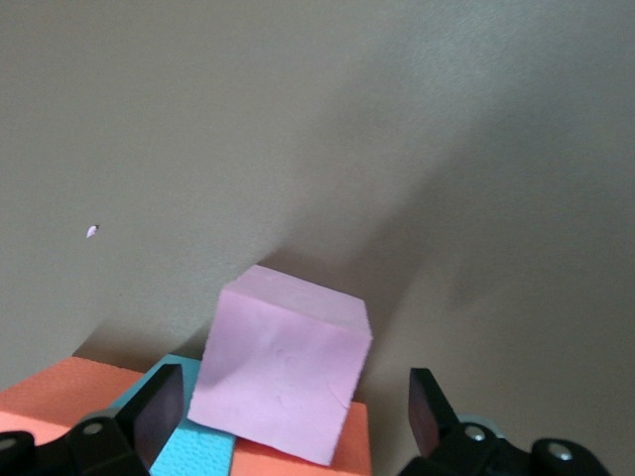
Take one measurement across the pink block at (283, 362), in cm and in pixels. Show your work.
Physical span ≈ 6.4 cm
Edges: (207, 337), (355, 387)
Apparent span = √((355 - 207)² + (387 - 337)²) = 156 px
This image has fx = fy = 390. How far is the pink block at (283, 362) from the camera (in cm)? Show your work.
Depth = focal length · physical span / apparent span = 390 · 6.4 / 156 = 16.0 cm
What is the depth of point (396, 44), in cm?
19.6
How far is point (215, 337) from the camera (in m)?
0.157
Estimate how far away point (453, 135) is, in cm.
19.9
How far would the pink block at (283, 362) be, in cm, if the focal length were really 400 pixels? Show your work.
Depth = focal length · physical span / apparent span = 400 · 6.4 / 156 = 16.4 cm
